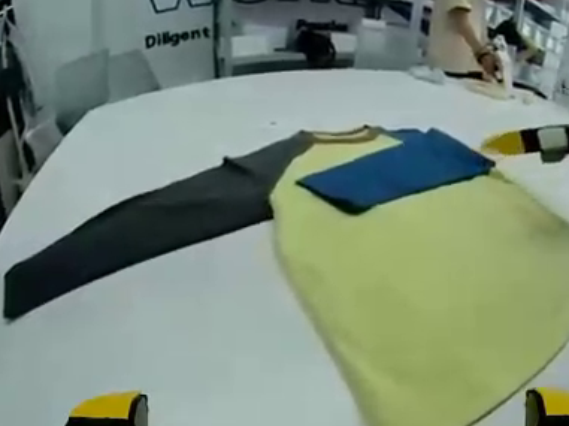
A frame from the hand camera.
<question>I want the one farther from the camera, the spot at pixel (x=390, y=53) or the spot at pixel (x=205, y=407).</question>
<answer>the spot at pixel (x=390, y=53)</answer>
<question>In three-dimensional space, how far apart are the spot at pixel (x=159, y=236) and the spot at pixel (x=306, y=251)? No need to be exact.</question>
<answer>I'd say 0.15 metres.</answer>
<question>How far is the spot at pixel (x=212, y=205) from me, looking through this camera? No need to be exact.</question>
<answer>Somewhere near 0.33 metres.</answer>
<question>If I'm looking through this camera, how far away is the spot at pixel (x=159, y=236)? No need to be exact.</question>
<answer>Approximately 0.29 metres.</answer>
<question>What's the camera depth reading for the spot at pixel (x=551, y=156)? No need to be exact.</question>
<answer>I'd say 0.27 metres.</answer>
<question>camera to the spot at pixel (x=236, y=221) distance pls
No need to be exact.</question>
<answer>0.30 metres or so.</answer>
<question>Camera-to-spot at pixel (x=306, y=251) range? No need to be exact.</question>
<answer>It's 0.26 metres away.</answer>
